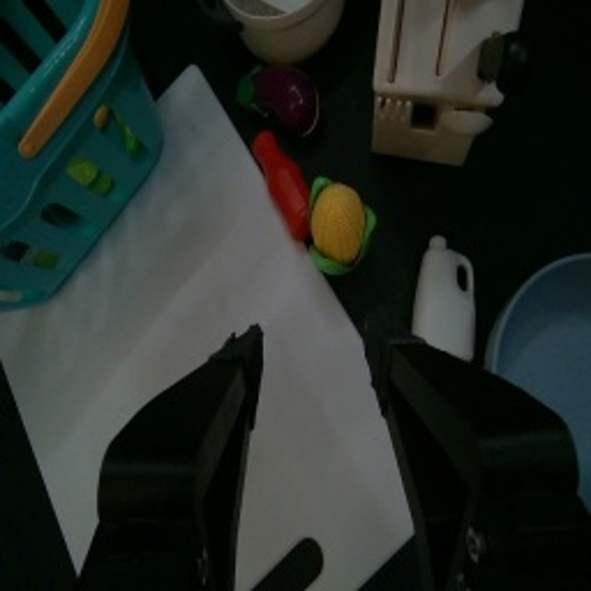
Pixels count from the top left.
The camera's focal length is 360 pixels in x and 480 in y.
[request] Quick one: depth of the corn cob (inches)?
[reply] 8.2 in from the camera.
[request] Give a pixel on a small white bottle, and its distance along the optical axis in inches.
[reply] x=444, y=303, 8.8 in
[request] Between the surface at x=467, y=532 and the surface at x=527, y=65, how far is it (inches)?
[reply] It's about 5.1 in.
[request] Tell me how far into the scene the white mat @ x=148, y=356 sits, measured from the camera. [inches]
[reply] 11.0 in.
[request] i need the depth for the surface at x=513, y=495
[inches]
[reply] That's 2.8 in.
